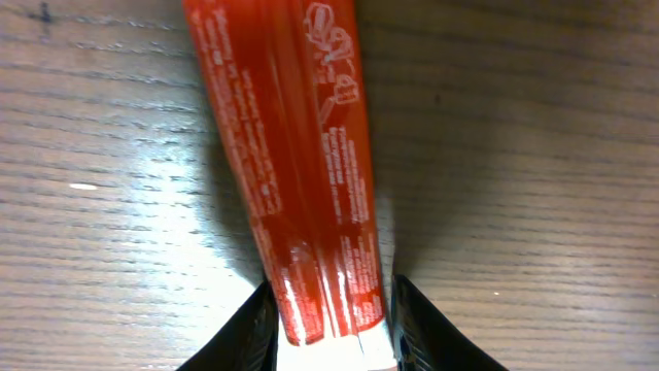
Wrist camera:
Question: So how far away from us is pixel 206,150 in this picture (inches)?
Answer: 3.0in.

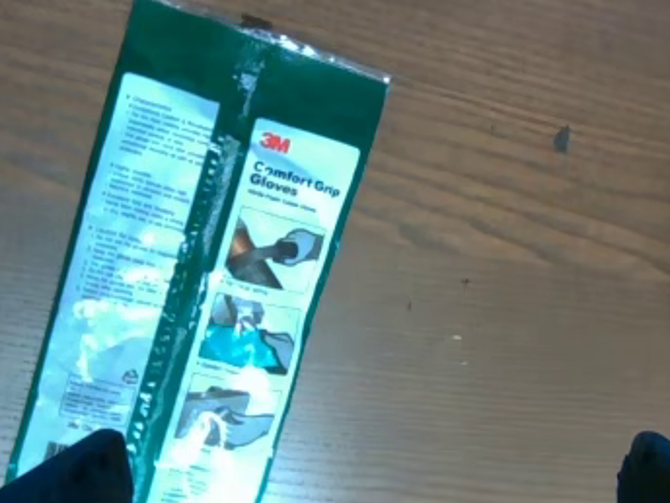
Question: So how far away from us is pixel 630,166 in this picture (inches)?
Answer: 15.6in.

